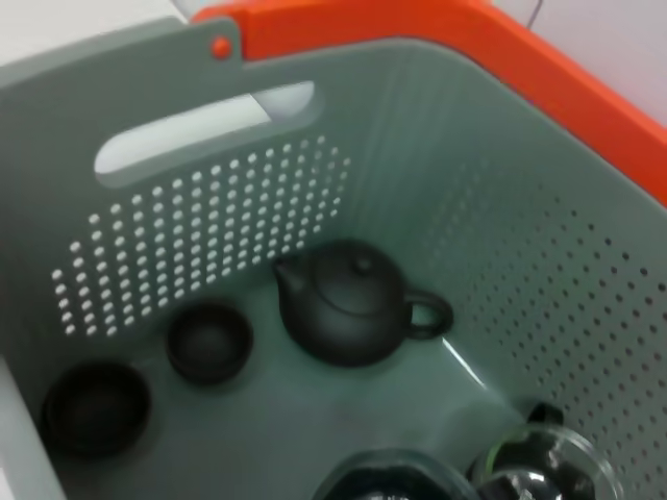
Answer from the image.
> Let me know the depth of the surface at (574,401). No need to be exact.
~36 cm.
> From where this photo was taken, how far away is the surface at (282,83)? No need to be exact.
~29 cm.
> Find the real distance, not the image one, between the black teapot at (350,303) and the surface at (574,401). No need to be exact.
~14 cm.
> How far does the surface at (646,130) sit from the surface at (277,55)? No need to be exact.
~16 cm.
